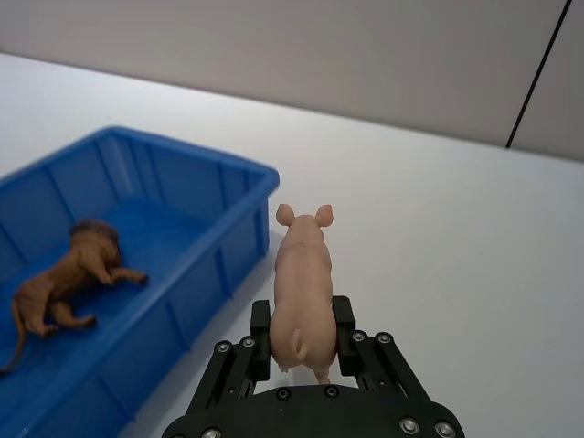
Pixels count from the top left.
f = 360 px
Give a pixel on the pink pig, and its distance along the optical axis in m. (302, 259), 0.176 m
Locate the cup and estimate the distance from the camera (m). Can't see any cup
